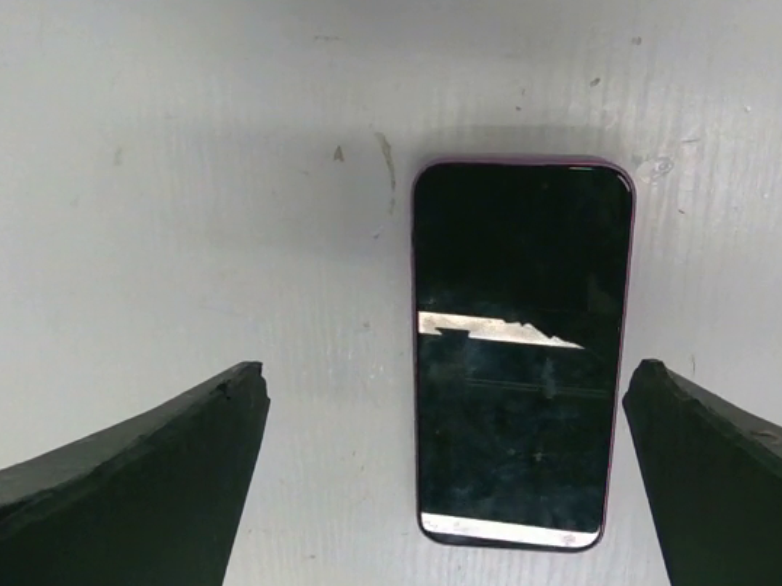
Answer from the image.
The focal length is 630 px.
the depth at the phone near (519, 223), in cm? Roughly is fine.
20 cm
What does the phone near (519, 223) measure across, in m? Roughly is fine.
0.07 m
